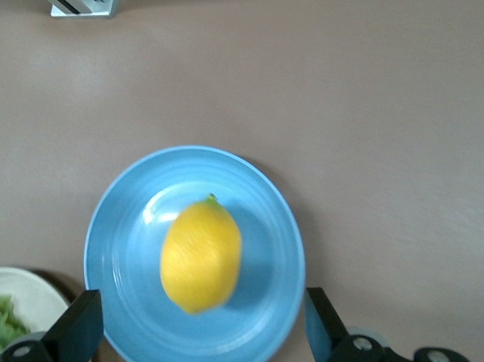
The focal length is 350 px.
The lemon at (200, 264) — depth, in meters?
0.25 meters
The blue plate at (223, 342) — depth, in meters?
0.29 meters
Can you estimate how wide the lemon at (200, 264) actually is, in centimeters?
7 centimeters
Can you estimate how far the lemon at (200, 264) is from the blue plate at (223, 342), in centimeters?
9 centimeters
